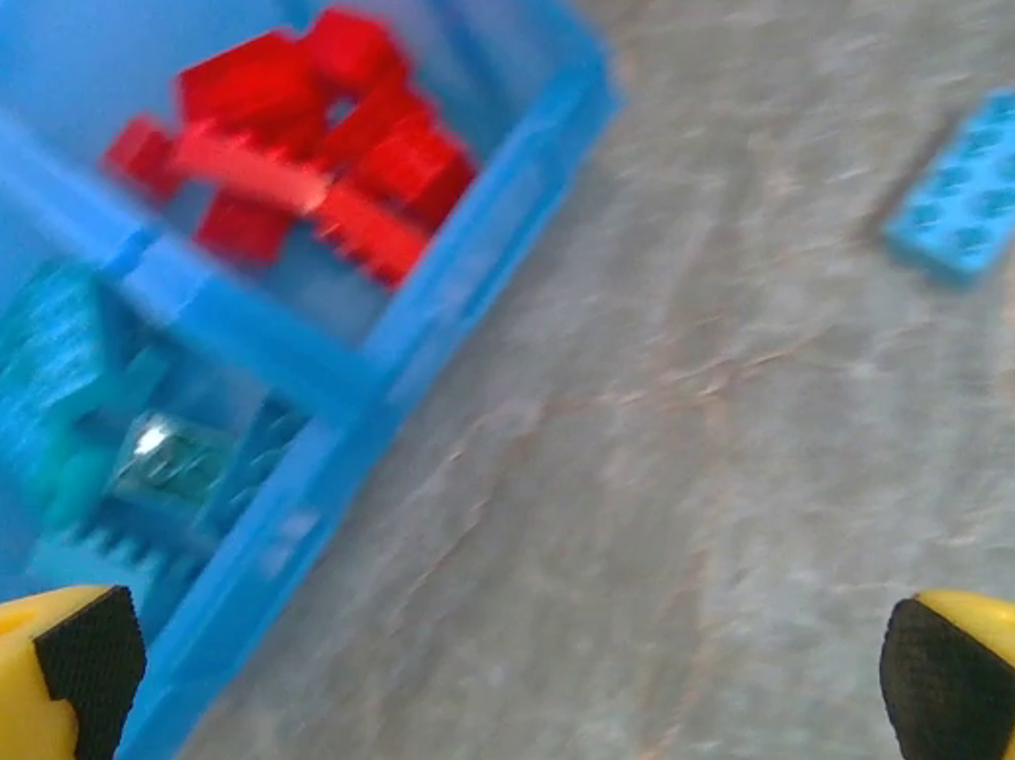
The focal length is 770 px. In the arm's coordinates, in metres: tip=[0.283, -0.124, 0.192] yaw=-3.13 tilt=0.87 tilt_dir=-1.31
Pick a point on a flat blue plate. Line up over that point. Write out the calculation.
Flat blue plate: pixel (984, 185)
Where the gripper would land: (681, 637)
Gap right in the image ≈ 0.115 m
Gap up in the image ≈ 0.137 m
Image right, in the arm's axes = (cos(yaw), sin(yaw)) = (cos(-3.13), sin(-3.13)) = (-1.000, -0.012)
Image up, in the arm's axes = (-sin(yaw), cos(yaw)) = (0.012, -1.000)
Move = gap right · image right + gap up · image up = 0.115 · (-1.000, -0.012) + 0.137 · (0.012, -1.000) = (-0.113, -0.138) m
New position = tip + move = (0.283, -0.124) + (-0.113, -0.138) = (0.170, -0.262) m
Length of the move = √((-0.113)² + (-0.138)²) = 0.178 m
Lined up before moving (within 0.02 m)? 0.178 ≥ 0.02, so no
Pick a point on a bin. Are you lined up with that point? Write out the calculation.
Bin: pixel (377, 376)
Where the gripper would land: (681, 637)
Gap right in the image ≈ -0.086 m
Gap up in the image ≈ 0.083 m
Image right, in the arm's axes = (cos(yaw), sin(yaw)) = (cos(-3.13), sin(-3.13)) = (-1.000, -0.012)
Image up, in the arm's axes = (-sin(yaw), cos(yaw)) = (0.012, -1.000)
Move = gap right · image right + gap up · image up = -0.086 · (-1.000, -0.012) + 0.083 · (0.012, -1.000) = (0.087, -0.082) m
New position = tip + move = (0.283, -0.124) + (0.087, -0.082) = (0.370, -0.206) m
Length of the move = √(0.087² + (-0.082)²) = 0.120 m
Lined up (within 0.02 m)? 0.120 ≥ 0.02, so no
